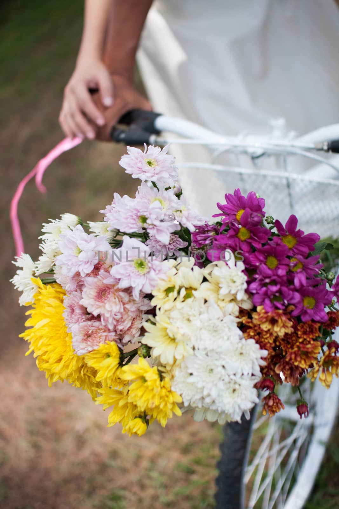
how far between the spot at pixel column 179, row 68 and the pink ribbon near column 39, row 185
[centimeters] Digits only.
36.2
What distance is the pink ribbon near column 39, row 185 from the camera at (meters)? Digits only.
0.942
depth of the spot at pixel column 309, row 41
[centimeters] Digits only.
107.3
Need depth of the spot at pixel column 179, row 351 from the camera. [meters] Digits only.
0.542
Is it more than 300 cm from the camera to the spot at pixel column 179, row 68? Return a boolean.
False
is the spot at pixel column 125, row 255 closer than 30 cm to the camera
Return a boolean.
False
